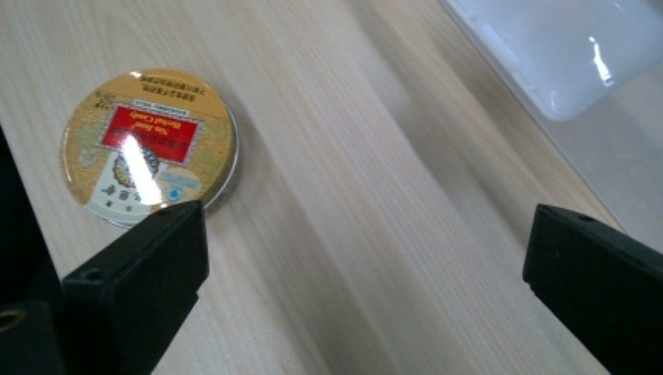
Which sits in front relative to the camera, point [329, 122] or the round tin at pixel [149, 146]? the round tin at pixel [149, 146]
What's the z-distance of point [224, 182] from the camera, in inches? 5.6 in
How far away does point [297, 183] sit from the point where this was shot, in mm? 159 mm
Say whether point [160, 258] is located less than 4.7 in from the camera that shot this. yes
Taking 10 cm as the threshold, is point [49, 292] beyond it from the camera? yes
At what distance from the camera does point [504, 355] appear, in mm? 141 mm
